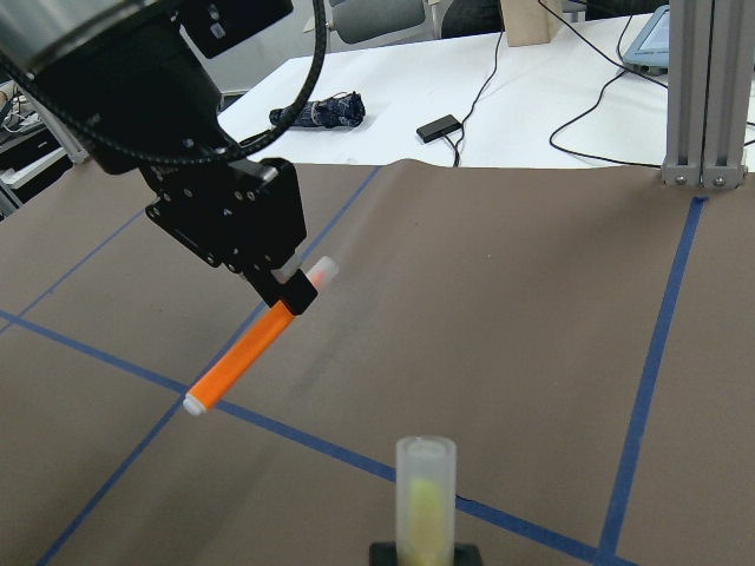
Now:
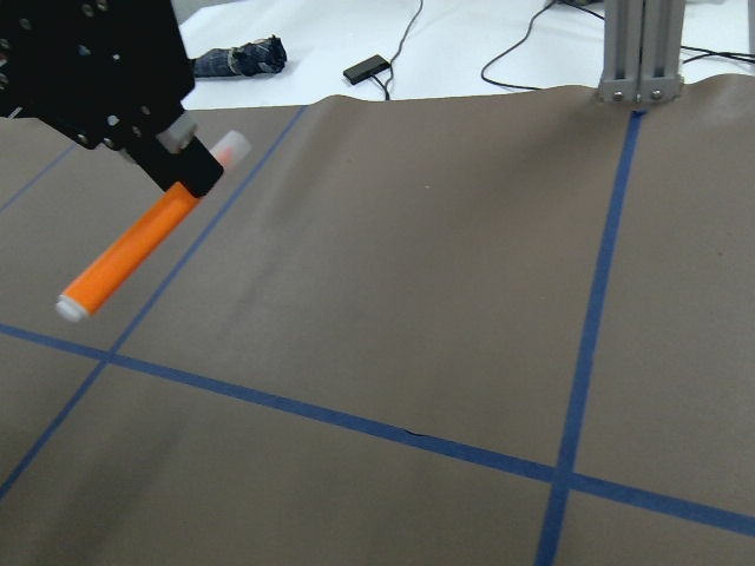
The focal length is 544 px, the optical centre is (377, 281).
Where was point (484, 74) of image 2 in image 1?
[552, 140]
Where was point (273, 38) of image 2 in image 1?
[353, 94]
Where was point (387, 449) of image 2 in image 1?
hidden
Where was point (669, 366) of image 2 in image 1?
[715, 458]
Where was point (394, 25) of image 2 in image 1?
[468, 85]
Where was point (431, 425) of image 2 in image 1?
[479, 491]
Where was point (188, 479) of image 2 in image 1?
[253, 516]
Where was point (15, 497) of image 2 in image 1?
[102, 513]
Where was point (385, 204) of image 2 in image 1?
[448, 270]
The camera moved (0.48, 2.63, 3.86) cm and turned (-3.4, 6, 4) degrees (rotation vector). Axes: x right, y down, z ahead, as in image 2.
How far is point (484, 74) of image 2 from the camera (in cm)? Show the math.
Same point in image 1: (552, 140)
Lens distortion: small
Corrected for the turn = (552, 140) rotated by (3.4, -6, -4) degrees = (482, 99)
Shift in y = 99 − 74 = 25 px
Pixels from centre = 99 − 281 = -182 px
Depth = (focal length × move down − pixels from centre × move ahead) ÷ shift = (544 × 2.63 − (-182) × 3.86) ÷ 25 = (1430.72 − (-702.52)) ÷ 25 = 2133.24 ÷ 25 = 85.3 cm
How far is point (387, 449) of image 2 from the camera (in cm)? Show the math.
Same point in image 1: hidden, so can't triangulate
Depth ≈ 35.8 cm
